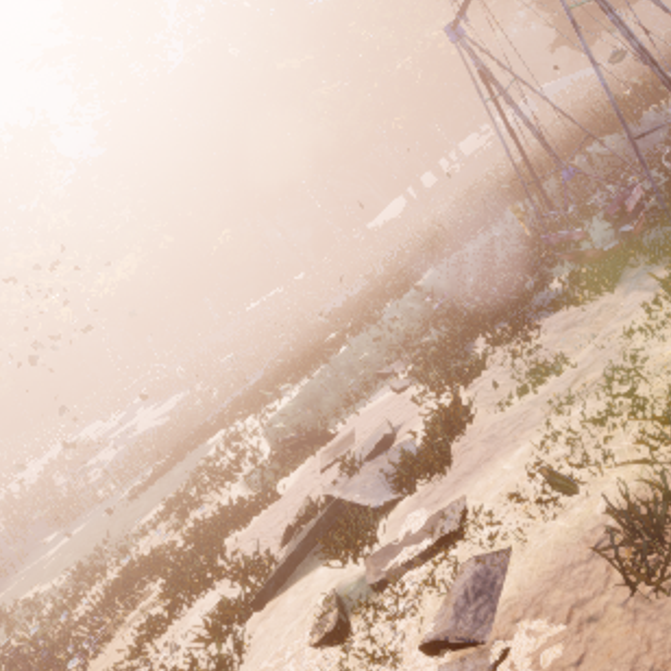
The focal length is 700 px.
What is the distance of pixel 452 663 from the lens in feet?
21.6

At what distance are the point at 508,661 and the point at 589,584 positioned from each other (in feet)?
2.89

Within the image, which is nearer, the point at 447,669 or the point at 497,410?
the point at 447,669

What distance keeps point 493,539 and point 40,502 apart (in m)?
39.0

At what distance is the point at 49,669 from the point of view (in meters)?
15.8

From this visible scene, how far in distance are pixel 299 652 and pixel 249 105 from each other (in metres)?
59.6

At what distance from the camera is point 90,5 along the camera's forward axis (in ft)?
216

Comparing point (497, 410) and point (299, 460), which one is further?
point (299, 460)

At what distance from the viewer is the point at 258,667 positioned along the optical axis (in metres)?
9.68

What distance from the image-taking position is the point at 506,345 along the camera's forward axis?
46.1ft

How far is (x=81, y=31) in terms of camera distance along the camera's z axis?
6558 cm

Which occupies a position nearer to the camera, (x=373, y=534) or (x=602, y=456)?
(x=602, y=456)

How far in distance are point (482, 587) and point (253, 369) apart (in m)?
41.8

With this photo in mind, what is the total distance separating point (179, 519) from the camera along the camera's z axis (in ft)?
68.0

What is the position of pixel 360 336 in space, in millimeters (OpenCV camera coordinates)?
(858, -139, 23093)

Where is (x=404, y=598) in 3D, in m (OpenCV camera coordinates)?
(0.78, 2.76, 8.40)

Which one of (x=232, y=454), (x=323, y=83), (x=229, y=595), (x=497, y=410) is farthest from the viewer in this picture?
(x=323, y=83)

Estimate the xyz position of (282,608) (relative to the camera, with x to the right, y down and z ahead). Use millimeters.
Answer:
(-718, 3712, 10954)

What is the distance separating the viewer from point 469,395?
13.0 m

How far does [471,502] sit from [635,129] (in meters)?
15.9

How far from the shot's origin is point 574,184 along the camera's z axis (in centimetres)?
2290

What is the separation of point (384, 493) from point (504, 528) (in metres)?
3.62

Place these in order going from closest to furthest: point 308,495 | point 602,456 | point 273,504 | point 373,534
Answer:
point 602,456
point 373,534
point 308,495
point 273,504
